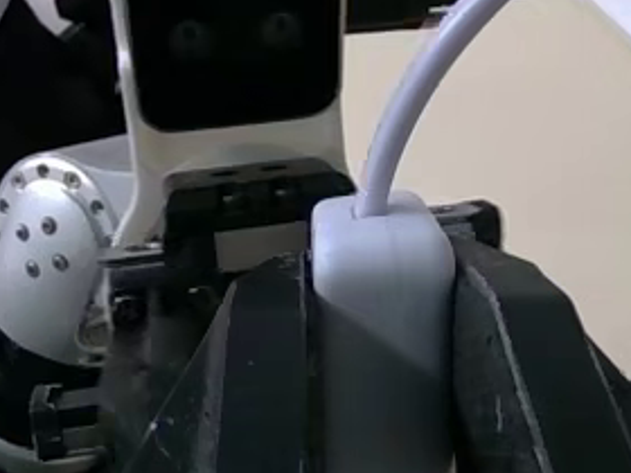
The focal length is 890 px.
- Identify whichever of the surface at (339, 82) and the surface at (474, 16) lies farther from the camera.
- the surface at (339, 82)
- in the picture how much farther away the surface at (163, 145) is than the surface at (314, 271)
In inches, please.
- By about 3.6 inches.
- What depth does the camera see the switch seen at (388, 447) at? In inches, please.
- Estimated at 3.5 inches.
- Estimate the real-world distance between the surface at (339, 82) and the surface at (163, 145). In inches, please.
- I'd say 1.5 inches.
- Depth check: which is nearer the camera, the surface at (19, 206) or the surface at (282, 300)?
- Closer: the surface at (282, 300)
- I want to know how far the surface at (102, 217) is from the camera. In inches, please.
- 11.2 inches from the camera.
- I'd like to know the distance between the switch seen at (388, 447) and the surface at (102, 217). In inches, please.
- Around 8.3 inches.
